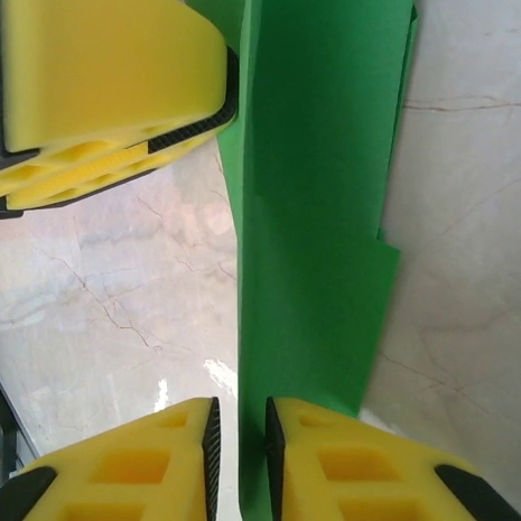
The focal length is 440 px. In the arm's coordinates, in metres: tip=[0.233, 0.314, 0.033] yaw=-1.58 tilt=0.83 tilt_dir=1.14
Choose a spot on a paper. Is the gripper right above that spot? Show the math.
Paper: at (318, 207)
Spot straight below the gripper: (247, 417)
Error right in the picture: about 0.005 m
Error up in the picture: about 0.044 m
Picture right, in the arm's axes = (cos(yaw), sin(yaw)) = (cos(-1.58), sin(-1.58)) = (-0.009, -1.000)
Picture up, in the arm's axes = (-sin(yaw), cos(yaw)) = (1.000, -0.009)
Move = error right * picture right + error up * picture up = 0.005 * (-0.009, -1.000) + 0.044 * (1.000, -0.009) = (0.044, -0.005) m
New position = tip + move = (0.233, 0.314) + (0.044, -0.005) = (0.277, 0.309) m
Length of the move = sqrt(0.044^2 + (-0.005)^2) = 0.044 m
Lined up (within 0.02 m)? 0.044 >= 0.02, so no
